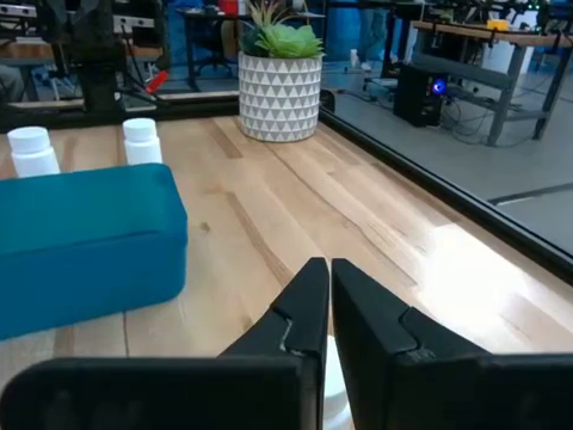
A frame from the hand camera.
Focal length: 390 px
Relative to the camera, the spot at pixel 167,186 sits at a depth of 32 centimetres.
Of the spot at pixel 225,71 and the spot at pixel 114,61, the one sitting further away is the spot at pixel 225,71.
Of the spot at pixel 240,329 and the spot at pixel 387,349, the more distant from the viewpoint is the spot at pixel 240,329.
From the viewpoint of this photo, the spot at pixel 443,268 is 35 centimetres away.
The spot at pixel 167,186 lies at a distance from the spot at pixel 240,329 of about 13 centimetres.
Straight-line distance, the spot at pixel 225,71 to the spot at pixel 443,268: 513 centimetres.
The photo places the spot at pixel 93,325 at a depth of 28 centimetres.
